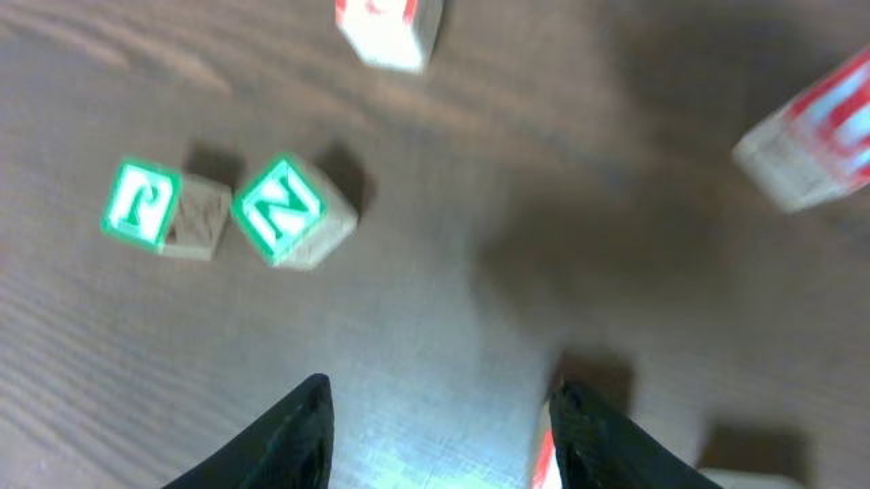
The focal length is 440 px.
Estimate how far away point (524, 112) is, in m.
0.173
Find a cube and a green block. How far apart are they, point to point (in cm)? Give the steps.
Cube: pixel (167, 209), depth ≈ 16.4 cm
Green block: pixel (279, 205), depth ≈ 15.6 cm
Gap in the image plane ≈ 4.5 cm
Depth gap = 16.4 - 15.6 = 0.8 cm
Straight-line distance = √(gap in the image plane² + depth gap²) = √(4.5² + 0.8²) = 4.6 cm
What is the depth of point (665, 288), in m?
0.157
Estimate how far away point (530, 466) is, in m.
0.160
